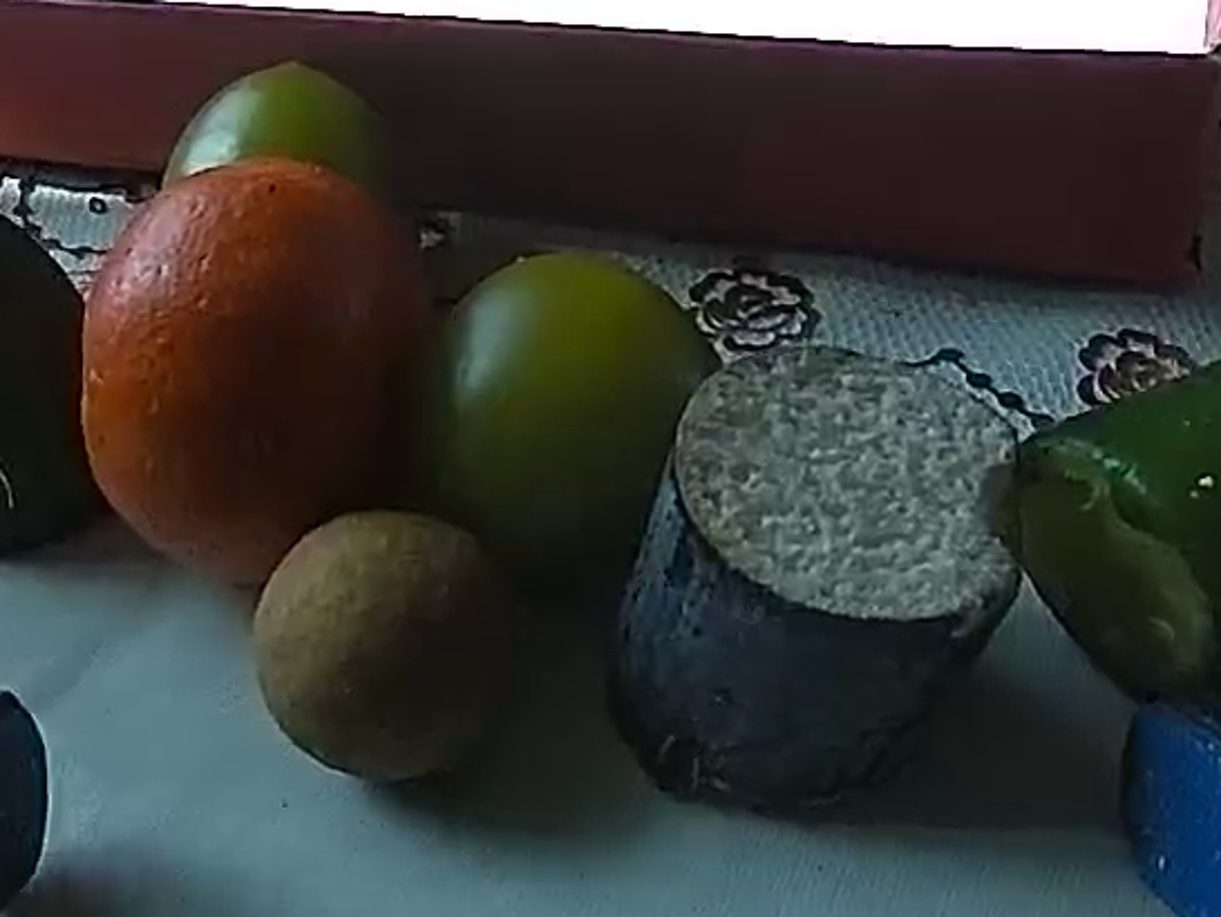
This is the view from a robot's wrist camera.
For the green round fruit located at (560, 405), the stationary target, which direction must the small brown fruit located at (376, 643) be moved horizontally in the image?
right
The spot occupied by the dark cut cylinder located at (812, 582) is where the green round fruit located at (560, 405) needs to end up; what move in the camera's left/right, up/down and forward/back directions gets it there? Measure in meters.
0.022 to the right, 0.013 down, 0.028 back
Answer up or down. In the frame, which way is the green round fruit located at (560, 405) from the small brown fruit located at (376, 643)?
up
